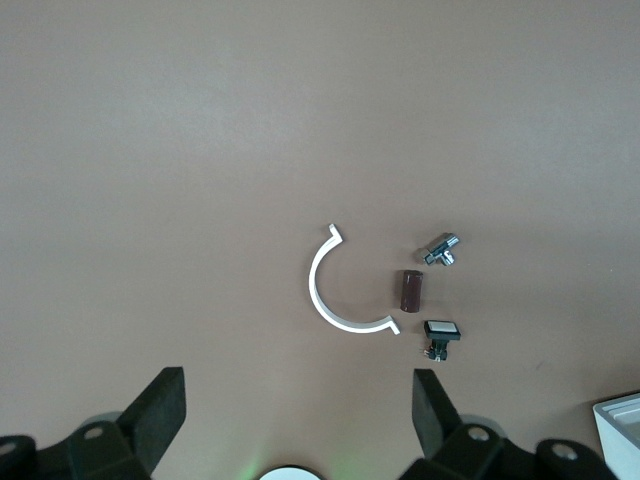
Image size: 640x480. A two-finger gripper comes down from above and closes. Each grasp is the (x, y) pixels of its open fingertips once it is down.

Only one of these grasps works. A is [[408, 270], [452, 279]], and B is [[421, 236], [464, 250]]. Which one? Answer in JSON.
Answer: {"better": "B", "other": "misses"}

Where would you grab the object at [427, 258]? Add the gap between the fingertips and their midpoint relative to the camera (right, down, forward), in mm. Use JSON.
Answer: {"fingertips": [[431, 237], [452, 266]], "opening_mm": 58, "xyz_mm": [183, 12, 595]}

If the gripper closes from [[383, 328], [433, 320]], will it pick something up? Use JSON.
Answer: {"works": false, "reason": "finger_hits_object"}

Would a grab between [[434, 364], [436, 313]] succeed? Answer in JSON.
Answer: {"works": true}

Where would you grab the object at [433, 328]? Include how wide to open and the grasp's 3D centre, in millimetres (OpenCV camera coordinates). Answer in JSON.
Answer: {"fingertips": [[421, 320], [451, 356]], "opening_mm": 80, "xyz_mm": [182, 152, 621]}

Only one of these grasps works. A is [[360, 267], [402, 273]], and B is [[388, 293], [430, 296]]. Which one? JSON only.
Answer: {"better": "B", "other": "finger_hits_object"}

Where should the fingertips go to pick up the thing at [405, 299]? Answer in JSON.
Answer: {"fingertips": [[394, 288], [424, 290]]}

